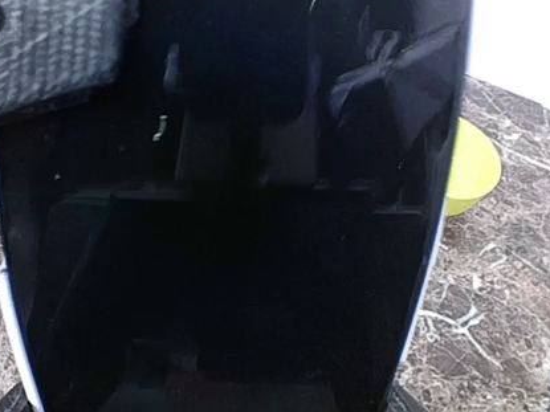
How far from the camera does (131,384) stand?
0.072m

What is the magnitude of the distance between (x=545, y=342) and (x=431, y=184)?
0.354 metres

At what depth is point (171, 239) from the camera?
0.065 m

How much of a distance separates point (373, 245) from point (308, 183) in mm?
14

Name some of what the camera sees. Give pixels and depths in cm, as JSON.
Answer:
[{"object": "black phone", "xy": [229, 260], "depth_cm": 6.7}]

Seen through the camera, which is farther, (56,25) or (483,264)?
(483,264)

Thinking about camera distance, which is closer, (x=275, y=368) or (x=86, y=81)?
(x=86, y=81)

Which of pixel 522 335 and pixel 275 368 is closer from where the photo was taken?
pixel 275 368

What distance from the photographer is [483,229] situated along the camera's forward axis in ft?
1.316

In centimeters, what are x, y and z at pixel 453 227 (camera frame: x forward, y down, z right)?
(40.0, 2.1, 16.6)

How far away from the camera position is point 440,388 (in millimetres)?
303

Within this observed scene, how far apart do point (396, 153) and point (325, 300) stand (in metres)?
0.025

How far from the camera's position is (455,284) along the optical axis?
0.362 meters

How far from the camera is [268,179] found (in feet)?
0.207

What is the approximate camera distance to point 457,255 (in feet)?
1.247

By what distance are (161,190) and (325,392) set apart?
0.152 feet

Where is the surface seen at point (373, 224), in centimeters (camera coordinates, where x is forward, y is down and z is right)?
(6.7, 0.3, 1.5)

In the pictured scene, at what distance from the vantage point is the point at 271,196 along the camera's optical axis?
6.4 centimetres
